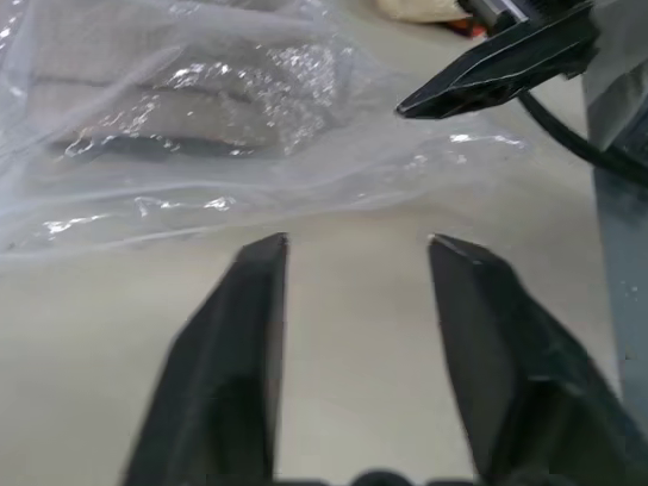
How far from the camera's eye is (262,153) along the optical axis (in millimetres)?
247

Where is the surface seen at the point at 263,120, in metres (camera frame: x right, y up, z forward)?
(-0.033, 0.067, 0.256)

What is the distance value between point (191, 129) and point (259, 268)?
0.176 metres

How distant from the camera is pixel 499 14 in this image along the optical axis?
17.1cm

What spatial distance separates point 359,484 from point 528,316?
3.5 cm

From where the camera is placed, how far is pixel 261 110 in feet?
0.845

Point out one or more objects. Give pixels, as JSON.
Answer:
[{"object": "cap", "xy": [141, 97]}]

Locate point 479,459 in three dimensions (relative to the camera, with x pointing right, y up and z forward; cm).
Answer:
(2.6, -3.6, 7.9)

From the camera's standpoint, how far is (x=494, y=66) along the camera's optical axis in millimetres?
142

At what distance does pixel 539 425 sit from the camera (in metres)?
0.072

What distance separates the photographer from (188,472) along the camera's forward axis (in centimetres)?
6.1

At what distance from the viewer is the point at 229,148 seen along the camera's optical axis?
0.239m

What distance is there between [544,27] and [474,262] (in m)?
0.108

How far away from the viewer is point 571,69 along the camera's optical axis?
6.13 inches
